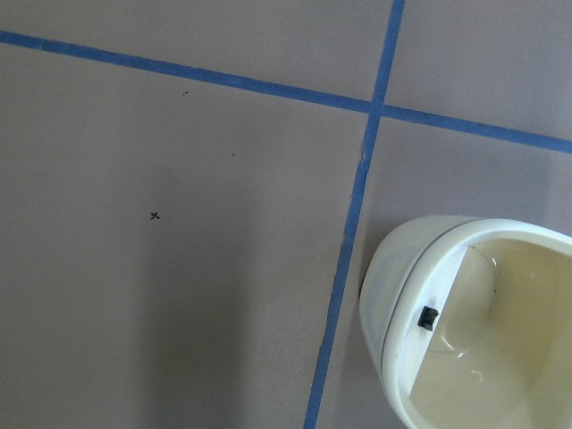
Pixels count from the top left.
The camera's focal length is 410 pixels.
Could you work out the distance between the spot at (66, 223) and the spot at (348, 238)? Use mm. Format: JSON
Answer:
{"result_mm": 244}
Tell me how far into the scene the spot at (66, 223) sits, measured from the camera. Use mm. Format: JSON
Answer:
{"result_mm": 358}
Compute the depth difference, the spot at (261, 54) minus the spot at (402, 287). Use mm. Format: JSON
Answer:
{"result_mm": 121}
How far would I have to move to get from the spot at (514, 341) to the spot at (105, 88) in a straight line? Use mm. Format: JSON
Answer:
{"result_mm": 393}
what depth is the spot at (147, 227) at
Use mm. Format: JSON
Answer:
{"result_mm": 357}
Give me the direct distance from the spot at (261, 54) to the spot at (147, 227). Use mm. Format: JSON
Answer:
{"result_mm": 176}
